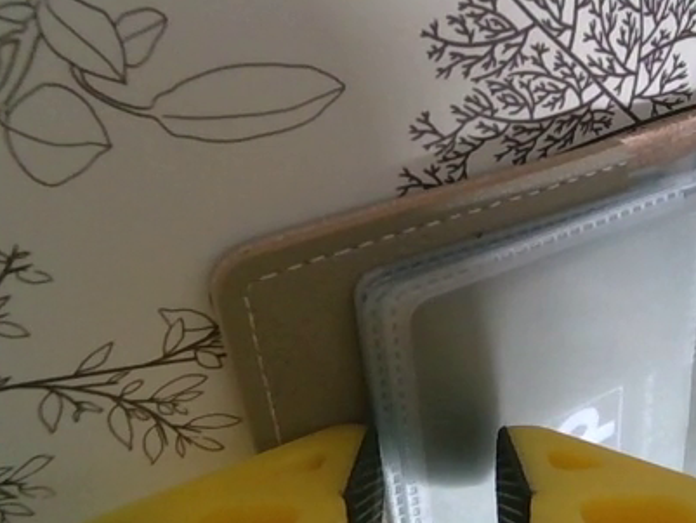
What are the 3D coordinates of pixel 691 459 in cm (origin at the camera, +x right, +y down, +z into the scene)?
(6.6, 3.8, 12.7)

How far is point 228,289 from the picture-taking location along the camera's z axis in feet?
0.262

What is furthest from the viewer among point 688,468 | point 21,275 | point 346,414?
point 688,468

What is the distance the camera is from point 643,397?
0.109 meters

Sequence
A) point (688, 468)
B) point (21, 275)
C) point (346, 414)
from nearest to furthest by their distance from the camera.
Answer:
point (21, 275), point (346, 414), point (688, 468)

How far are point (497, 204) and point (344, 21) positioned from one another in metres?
0.031

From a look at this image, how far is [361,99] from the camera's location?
0.254 ft

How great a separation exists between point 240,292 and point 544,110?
4.6 centimetres

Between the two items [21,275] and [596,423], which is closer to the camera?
[21,275]

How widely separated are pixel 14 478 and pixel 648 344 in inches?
3.48

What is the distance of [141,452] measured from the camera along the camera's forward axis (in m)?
0.087

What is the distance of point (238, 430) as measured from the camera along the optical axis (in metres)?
0.091

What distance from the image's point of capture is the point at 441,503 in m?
0.100

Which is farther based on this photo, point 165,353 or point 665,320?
point 665,320

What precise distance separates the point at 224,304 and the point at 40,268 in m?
0.019

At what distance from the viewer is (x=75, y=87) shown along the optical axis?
0.066 metres

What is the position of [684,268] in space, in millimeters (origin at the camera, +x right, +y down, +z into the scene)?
(53, 1, 101)

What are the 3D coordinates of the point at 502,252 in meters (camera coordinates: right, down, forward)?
(0.020, -0.001, 0.086)

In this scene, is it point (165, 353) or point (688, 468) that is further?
point (688, 468)

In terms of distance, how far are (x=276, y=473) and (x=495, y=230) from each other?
40mm

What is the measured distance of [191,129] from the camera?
2.82 inches

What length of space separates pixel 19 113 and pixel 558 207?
2.56 inches

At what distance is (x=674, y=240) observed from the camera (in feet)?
0.322
